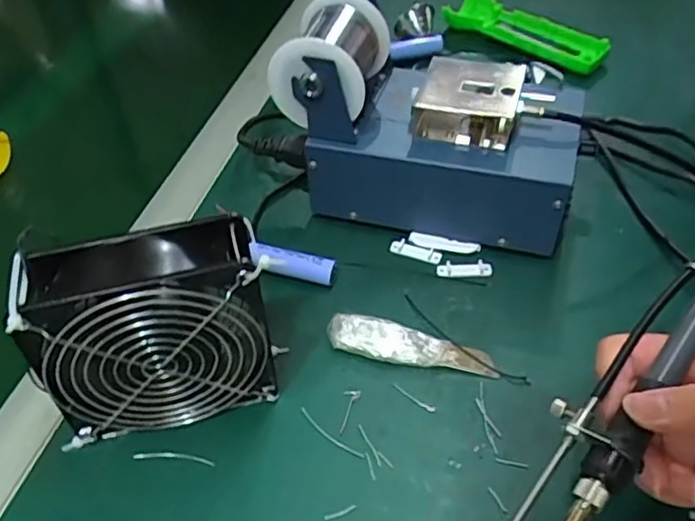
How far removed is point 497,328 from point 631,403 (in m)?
0.147

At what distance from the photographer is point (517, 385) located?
391mm

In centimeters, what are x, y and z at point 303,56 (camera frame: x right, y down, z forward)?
(-2.8, -12.8, 40.8)

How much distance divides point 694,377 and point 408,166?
0.214 m

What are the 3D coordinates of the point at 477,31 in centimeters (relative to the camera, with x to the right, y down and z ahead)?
(13.0, -22.9, 66.3)

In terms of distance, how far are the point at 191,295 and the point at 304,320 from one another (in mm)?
130

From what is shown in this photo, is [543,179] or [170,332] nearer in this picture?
[170,332]

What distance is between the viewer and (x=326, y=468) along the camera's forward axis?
0.357 meters

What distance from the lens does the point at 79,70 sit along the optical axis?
1058 mm

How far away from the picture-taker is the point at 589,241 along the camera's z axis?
18.57 inches

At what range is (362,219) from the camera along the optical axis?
48.2 cm

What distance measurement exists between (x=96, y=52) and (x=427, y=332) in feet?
2.960

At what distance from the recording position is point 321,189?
47.3 cm

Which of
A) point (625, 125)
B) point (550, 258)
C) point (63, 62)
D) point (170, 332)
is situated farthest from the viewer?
point (63, 62)

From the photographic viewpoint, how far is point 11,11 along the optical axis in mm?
1009

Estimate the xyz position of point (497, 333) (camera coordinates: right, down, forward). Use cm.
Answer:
(9.6, 4.7, 41.6)

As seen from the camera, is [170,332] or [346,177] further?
[346,177]

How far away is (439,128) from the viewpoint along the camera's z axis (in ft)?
1.490

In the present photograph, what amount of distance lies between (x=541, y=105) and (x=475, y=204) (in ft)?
0.254

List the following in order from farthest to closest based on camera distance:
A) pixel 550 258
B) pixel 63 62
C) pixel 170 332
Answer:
pixel 63 62 → pixel 550 258 → pixel 170 332

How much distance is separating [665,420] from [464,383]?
0.453ft

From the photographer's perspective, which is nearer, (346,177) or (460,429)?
(460,429)

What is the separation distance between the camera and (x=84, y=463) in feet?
1.171
